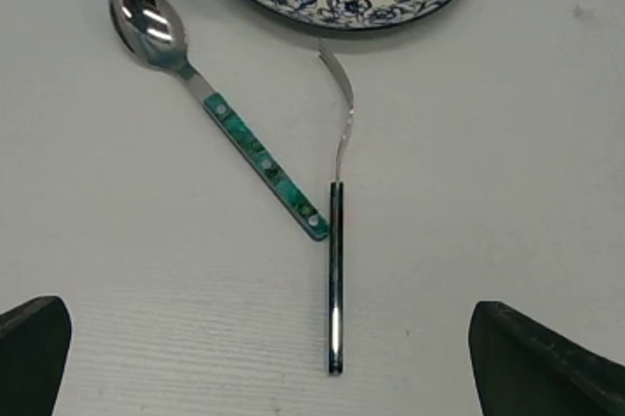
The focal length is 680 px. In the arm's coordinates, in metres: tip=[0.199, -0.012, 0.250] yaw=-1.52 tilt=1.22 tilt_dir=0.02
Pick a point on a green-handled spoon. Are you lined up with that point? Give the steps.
Green-handled spoon: at (148, 23)
Spot straight below the gripper: (244, 411)
Offset right in the picture ≈ -0.068 m
Offset up in the picture ≈ 0.236 m
Picture right, in the arm's axes = (cos(yaw), sin(yaw)) = (cos(-1.52), sin(-1.52)) = (0.051, -0.999)
Picture up, in the arm's axes = (-sin(yaw), cos(yaw)) = (0.999, 0.051)
Move = offset right × picture right + offset up × picture up = -0.068 × (0.051, -0.999) + 0.236 × (0.999, 0.051) = (0.232, 0.080) m
Target = tip + move = (0.199, -0.012) + (0.232, 0.080) = (0.431, 0.068) m
Length of the move = √(0.232² + 0.080²) = 0.245 m
Lined up (within 0.02 m)? 0.245 ≥ 0.02, so no
